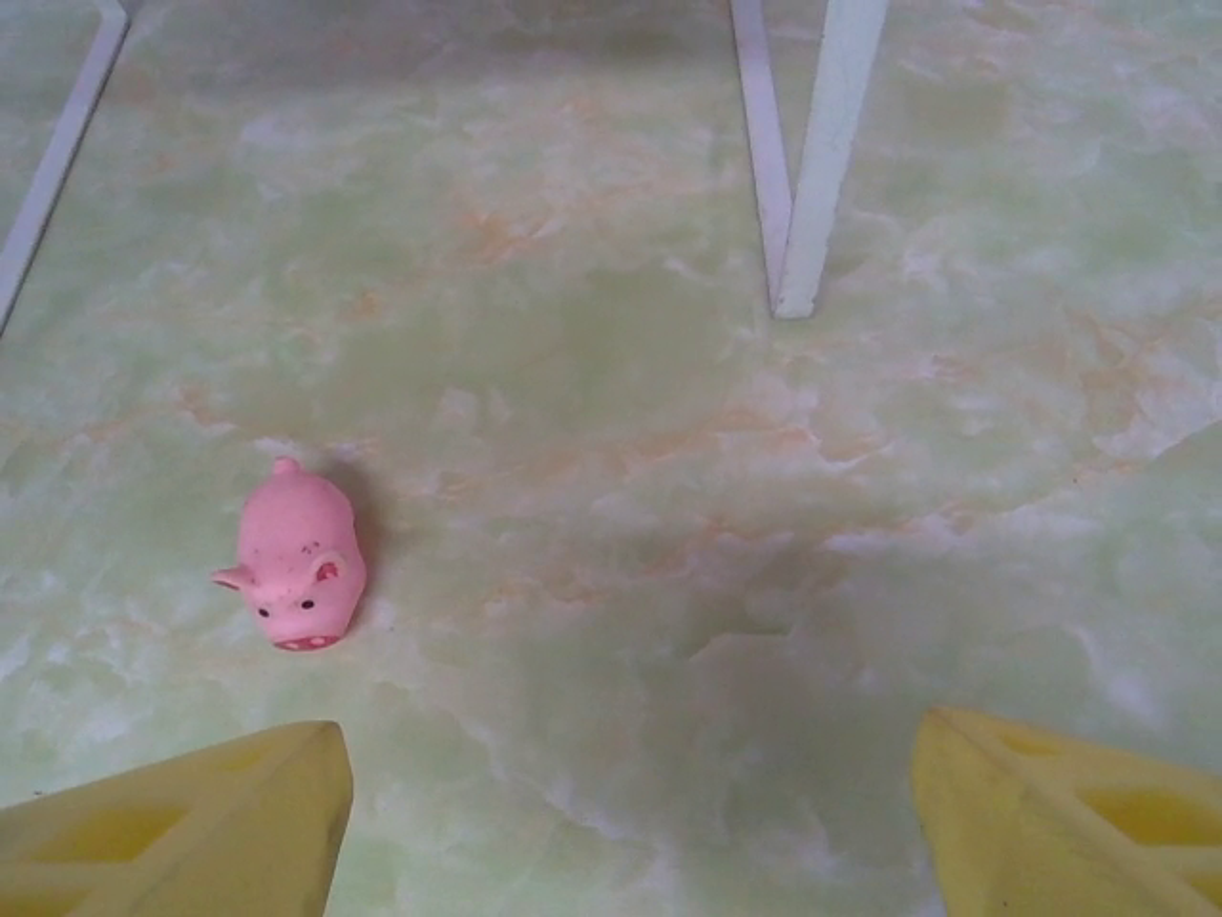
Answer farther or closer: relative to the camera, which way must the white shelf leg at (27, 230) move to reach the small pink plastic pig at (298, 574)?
closer
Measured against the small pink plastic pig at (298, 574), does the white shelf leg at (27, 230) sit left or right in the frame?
left
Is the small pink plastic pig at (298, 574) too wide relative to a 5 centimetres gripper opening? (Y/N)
N
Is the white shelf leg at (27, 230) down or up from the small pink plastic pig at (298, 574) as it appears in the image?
up
